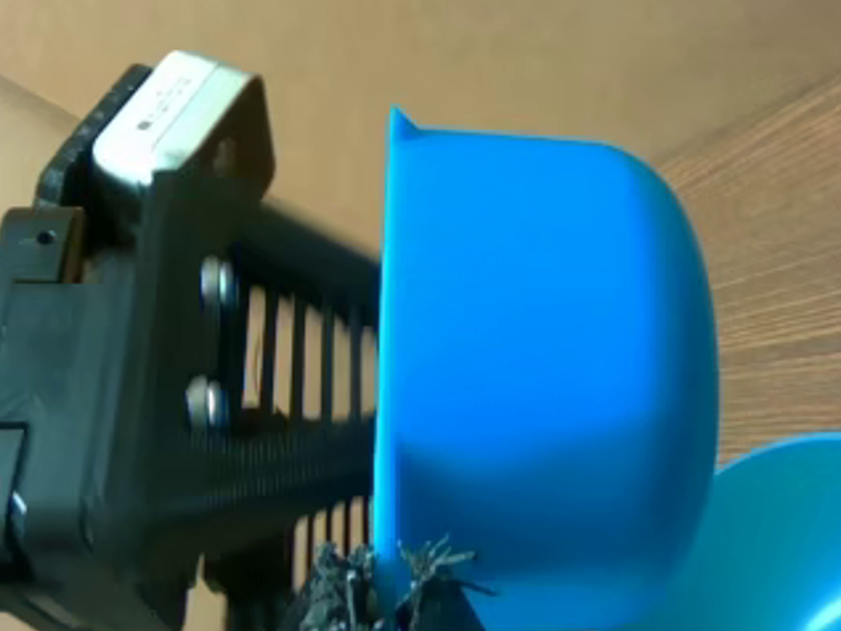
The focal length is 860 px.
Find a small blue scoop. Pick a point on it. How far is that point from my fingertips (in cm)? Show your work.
Where the fingertips would meet: at (401, 605), depth ≈ 9.5 cm
Small blue scoop: at (550, 343), depth ≈ 10.0 cm
Ahead = object depth - fingertip depth = 10.0 - 9.5 = 0.5 cm
Right of the fingertips ≈ 1.7 cm
Down from the fingertips ≈ -2.9 cm
Total distance = √(ahead² + right² + down²) = √(0.5² + 1.7² + (-2.9)²) = 3.4 cm
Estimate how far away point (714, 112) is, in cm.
53.1
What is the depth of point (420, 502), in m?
0.096
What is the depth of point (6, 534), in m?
0.125
